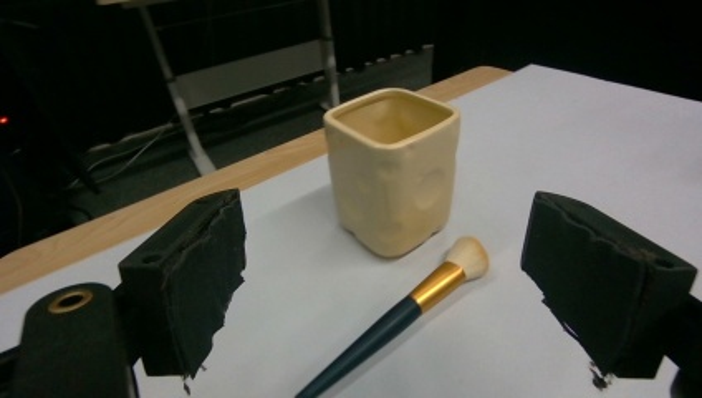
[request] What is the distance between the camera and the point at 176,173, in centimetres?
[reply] Its depth is about 165.3 cm.
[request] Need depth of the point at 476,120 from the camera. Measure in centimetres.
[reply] 48.8 cm.
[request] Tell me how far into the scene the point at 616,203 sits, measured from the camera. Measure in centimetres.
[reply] It's about 33.8 cm away.
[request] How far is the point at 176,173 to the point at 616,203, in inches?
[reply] Just about 66.6 in.
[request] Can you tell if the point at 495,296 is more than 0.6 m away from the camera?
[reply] no
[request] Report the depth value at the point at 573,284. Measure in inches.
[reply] 3.2 in.
